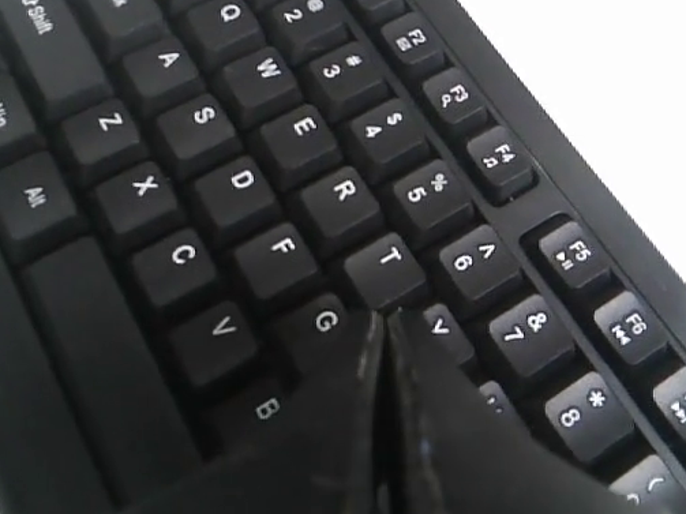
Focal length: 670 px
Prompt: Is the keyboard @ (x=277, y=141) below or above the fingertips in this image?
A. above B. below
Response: A. above

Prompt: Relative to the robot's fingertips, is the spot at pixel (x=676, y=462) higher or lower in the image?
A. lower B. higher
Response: A. lower

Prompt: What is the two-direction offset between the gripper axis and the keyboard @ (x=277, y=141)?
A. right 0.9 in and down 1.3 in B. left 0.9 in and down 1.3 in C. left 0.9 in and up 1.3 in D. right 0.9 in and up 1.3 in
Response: C. left 0.9 in and up 1.3 in

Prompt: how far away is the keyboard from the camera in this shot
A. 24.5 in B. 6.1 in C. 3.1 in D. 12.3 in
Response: B. 6.1 in

